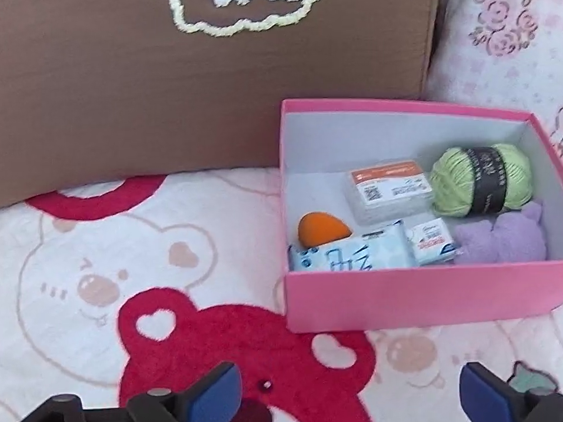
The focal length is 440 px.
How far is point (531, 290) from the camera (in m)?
0.38
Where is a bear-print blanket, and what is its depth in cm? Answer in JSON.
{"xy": [107, 292], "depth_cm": 39.9}
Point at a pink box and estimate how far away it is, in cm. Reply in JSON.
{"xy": [327, 139], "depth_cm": 46.3}
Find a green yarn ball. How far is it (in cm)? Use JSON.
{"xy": [451, 176], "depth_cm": 45.2}
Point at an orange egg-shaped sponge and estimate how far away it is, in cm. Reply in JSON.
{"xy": [320, 228], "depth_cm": 42.8}
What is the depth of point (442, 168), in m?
0.46
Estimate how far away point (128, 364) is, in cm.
36.3
